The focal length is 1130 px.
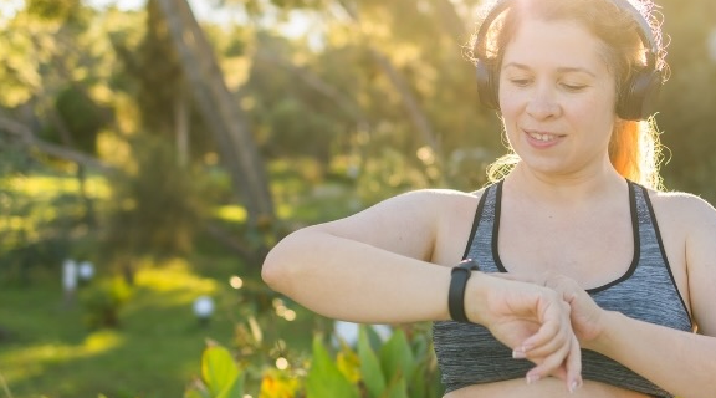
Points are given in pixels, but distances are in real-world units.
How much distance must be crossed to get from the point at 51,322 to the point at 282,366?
42.9 feet

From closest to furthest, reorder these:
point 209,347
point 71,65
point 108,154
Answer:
point 209,347 → point 108,154 → point 71,65

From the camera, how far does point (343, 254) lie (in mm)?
1885

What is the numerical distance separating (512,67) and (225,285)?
19.3 metres

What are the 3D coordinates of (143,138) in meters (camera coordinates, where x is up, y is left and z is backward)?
(1.11, 3.96, -21.37)

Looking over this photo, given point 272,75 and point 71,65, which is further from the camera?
point 272,75

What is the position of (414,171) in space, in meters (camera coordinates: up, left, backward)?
(0.22, -0.44, -8.69)

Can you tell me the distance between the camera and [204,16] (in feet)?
97.2

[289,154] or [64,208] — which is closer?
[64,208]

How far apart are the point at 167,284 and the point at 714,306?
19882 mm

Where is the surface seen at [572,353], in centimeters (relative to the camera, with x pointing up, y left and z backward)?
(-22, -31, -161)

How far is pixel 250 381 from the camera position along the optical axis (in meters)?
5.53

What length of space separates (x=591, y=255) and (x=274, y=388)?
88.8 inches

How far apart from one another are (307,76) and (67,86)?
636 inches

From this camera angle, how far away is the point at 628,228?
204 centimetres

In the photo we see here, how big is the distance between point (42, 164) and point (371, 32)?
5843 millimetres

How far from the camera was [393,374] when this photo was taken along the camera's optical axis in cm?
404

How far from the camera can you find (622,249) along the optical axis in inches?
79.4

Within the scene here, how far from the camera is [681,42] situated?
25.4 metres

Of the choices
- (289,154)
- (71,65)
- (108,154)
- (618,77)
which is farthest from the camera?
(289,154)

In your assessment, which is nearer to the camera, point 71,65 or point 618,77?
point 618,77

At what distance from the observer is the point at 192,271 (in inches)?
896

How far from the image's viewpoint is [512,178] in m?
2.15
